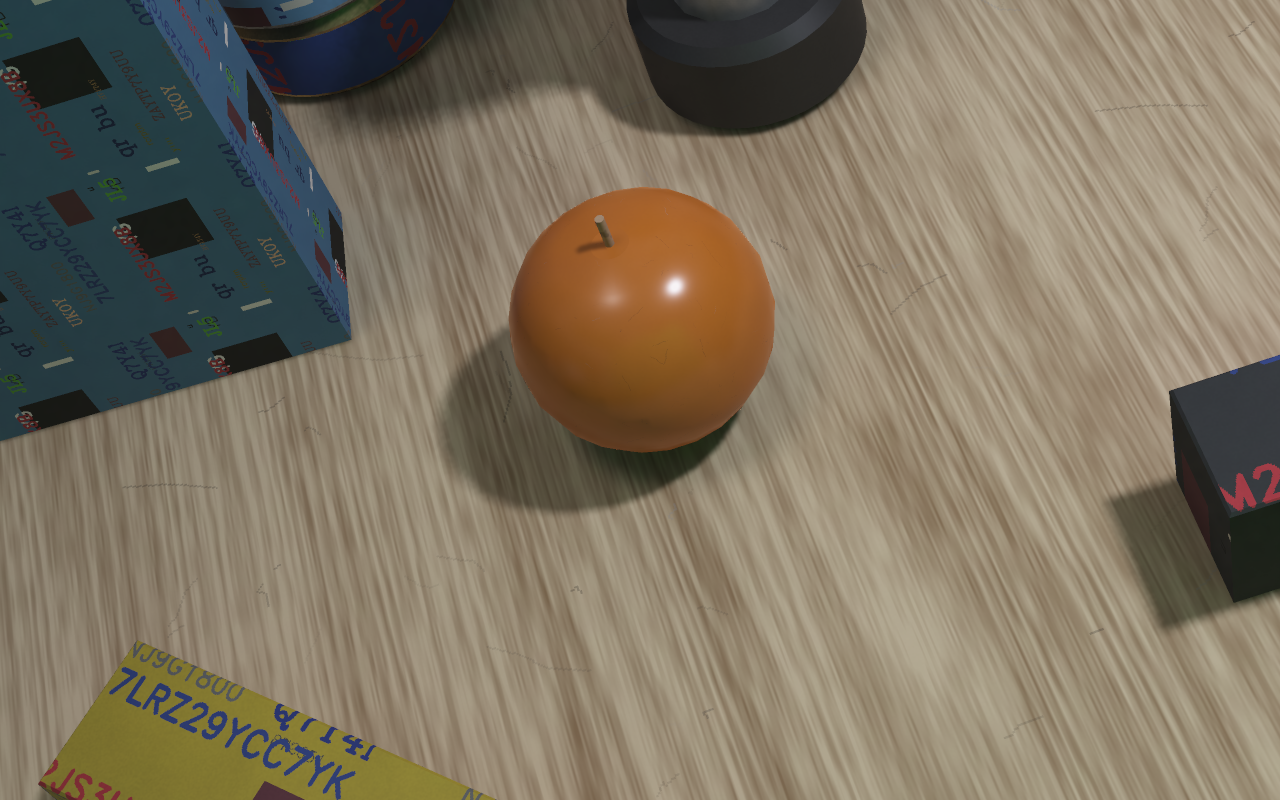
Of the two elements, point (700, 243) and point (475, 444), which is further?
point (475, 444)

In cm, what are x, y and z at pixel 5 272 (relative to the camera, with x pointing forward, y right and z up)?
(57.3, -17.8, 3.6)

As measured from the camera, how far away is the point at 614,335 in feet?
1.696

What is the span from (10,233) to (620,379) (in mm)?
177

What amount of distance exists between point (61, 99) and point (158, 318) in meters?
0.090

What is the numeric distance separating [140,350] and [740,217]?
0.183 m

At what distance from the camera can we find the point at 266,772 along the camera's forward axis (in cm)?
49.2

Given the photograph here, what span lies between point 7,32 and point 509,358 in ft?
0.556

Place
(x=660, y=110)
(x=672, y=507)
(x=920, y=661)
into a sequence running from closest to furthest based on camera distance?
(x=920, y=661) < (x=672, y=507) < (x=660, y=110)

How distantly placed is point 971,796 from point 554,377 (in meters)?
0.148

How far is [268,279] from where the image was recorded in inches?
23.27

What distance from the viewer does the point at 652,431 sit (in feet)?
1.743

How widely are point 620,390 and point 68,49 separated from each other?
16.3 centimetres

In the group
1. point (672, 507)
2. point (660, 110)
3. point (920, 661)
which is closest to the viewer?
point (920, 661)

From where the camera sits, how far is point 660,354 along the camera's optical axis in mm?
517

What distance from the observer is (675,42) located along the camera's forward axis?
605 mm

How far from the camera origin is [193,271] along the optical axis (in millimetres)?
584

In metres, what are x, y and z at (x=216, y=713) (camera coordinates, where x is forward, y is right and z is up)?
(0.506, -0.105, -0.078)

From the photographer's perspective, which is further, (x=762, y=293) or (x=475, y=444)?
(x=475, y=444)

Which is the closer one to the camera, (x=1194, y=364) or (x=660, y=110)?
(x=1194, y=364)

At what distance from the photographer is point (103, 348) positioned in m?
0.604

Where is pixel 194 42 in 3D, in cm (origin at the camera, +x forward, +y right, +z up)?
(54.0, -11.8, 9.5)

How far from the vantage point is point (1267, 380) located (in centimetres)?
48.1
